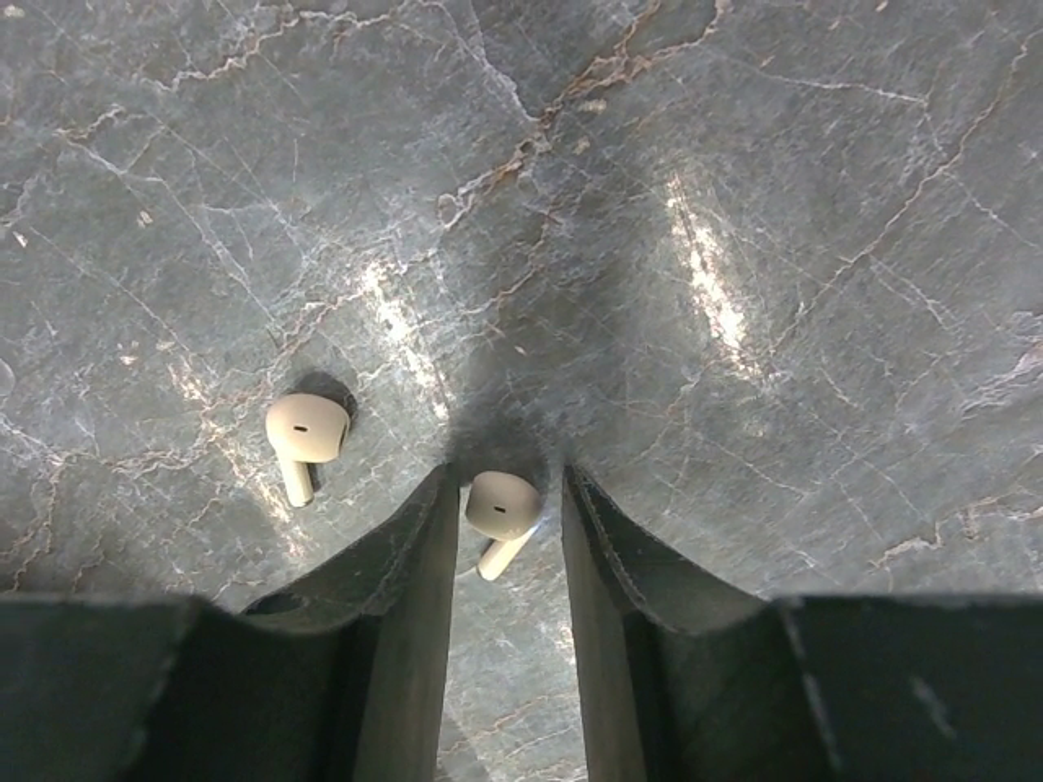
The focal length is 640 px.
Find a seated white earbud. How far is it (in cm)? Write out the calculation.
Position in the image: (305, 424)
Edge pixels: (266, 430), (329, 462)
Size in pixels = sqrt((329 - 266)^2 + (462 - 430)^2) = 71 px
True size ≈ 1.5 cm
Distance = focal length * true size / size in pixels = 640 * 1.5 / 71 = 13.5 cm
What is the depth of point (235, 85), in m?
0.123
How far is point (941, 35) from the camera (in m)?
0.110
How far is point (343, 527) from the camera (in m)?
0.163
